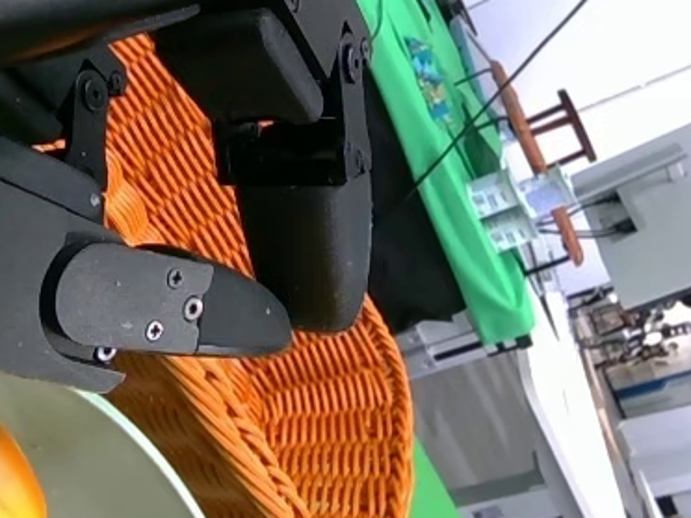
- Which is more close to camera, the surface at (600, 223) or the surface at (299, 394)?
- That would be the surface at (299, 394).
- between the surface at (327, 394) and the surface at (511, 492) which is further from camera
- The more distant is the surface at (511, 492).
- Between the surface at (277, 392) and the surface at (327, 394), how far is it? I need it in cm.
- Somewhere around 2.9 cm.
